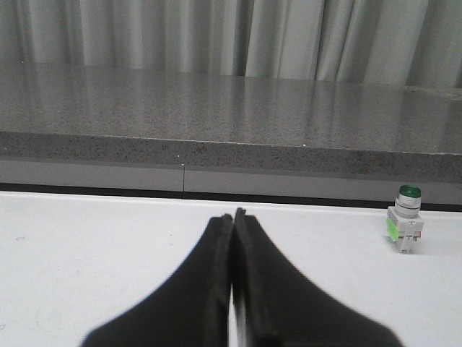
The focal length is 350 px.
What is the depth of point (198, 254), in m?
0.094
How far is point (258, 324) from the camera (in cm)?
6.2
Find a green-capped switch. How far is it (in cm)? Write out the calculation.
Location: (406, 229)
Opposite edges: (405, 185), (405, 252)
Size in the image = 252 − 185 = 67 px
Actual size ≈ 8.5 cm
Distance from the camera = focal length × actual size / size in the image = 350 × 8.5 / 67 = 44.4 cm
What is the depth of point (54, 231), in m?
0.447
